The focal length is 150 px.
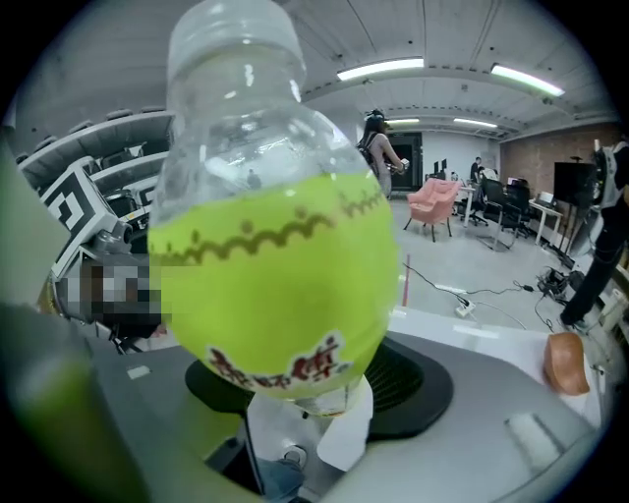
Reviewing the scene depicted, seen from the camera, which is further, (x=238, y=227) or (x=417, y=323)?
(x=417, y=323)

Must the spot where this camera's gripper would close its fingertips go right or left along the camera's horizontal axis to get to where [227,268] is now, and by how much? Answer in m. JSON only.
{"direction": "left", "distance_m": 0.024}

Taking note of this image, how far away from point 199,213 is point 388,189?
5.803 feet

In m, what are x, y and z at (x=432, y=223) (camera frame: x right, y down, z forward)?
(1.636, -0.447, 1.720)

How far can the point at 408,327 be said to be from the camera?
39.6cm

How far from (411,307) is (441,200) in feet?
5.275

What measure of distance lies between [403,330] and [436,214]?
2021 mm

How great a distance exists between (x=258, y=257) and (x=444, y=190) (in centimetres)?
282.2

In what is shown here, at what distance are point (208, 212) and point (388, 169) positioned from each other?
178.6cm

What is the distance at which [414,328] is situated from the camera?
15.26 inches

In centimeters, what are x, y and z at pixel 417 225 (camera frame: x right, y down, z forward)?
(186.0, -55.1, 236.5)

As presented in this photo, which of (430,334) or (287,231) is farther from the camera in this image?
(430,334)

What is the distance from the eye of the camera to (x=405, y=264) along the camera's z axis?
1.395 m

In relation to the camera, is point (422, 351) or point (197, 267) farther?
point (422, 351)

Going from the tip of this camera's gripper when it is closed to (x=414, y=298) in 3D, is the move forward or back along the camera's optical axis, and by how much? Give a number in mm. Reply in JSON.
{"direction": "forward", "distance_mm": 897}

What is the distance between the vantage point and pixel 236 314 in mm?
48

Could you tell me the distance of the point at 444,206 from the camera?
159.1cm

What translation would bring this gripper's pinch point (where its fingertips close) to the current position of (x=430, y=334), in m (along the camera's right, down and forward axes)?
(0.361, 0.188, 0.246)

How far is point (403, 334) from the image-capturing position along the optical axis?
0.381m

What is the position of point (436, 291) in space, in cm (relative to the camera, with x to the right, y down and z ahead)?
(100.7, 29.5, 100.8)

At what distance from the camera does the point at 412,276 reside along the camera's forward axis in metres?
1.227

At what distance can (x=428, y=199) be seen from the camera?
6.409 ft

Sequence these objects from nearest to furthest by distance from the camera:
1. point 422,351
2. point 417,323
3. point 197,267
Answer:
point 197,267 → point 422,351 → point 417,323

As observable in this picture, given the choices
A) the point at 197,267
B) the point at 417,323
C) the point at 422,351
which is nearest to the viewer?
the point at 197,267

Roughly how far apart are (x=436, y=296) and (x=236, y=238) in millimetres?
1393

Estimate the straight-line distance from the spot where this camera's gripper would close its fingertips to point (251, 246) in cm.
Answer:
8.1

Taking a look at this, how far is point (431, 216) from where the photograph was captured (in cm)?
167.2
